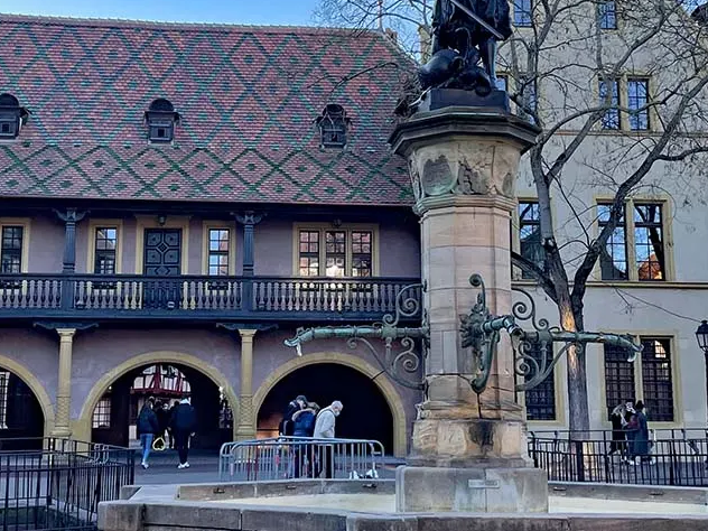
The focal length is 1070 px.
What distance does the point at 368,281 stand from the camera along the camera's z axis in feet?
87.6

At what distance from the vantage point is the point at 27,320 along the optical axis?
25.5 metres

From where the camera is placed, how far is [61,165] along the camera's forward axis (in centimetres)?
2693

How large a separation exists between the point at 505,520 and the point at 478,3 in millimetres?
4698

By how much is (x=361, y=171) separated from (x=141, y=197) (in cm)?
580

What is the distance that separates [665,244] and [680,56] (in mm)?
7739

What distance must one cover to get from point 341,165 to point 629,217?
310 inches

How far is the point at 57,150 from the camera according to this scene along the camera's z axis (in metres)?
27.4

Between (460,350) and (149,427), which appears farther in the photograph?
(149,427)

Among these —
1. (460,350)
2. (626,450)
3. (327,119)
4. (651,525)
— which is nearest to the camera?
(651,525)

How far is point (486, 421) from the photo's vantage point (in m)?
8.06

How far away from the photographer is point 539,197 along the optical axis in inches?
844

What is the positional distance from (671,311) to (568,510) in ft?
68.1

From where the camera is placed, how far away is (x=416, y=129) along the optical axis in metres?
8.68

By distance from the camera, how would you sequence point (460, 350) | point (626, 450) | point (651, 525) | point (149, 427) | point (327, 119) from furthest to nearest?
1. point (327, 119)
2. point (149, 427)
3. point (626, 450)
4. point (460, 350)
5. point (651, 525)

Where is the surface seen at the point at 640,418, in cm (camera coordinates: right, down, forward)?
(606, 323, 2299)

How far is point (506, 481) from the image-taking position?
7859 millimetres

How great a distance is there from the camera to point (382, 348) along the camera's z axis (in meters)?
26.7

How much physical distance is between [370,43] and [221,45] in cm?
452

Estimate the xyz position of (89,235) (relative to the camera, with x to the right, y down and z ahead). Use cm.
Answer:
(-680, -76, 2716)

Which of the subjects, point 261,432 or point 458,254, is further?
point 261,432

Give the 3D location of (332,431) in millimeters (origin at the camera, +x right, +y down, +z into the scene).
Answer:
(-403, 3019, 19582)

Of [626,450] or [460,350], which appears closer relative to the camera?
[460,350]
